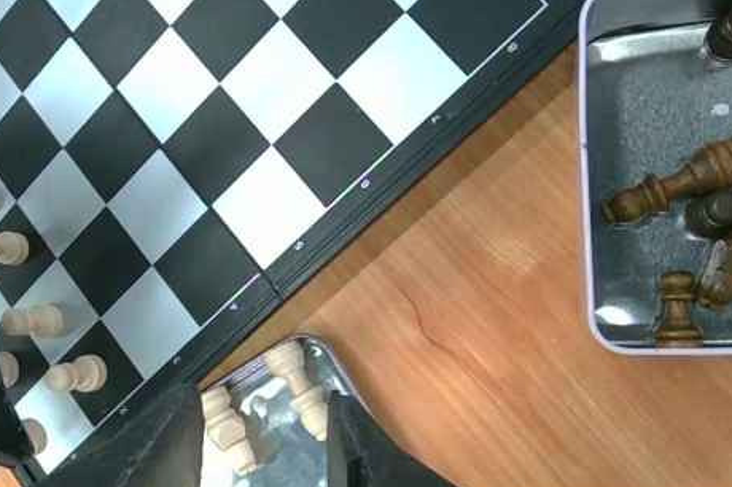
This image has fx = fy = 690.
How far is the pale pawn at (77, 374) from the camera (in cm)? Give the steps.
Real size ≈ 2.5 cm
Opposite edges: (46, 374), (105, 374)
Size in pixels = 105 - 46 = 59 px
Distance from the camera = focal length × real size / size in pixels = 690 × 2.5 / 59 = 29.2 cm
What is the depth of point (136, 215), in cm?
29.8
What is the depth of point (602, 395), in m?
0.26
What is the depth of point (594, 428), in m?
0.26
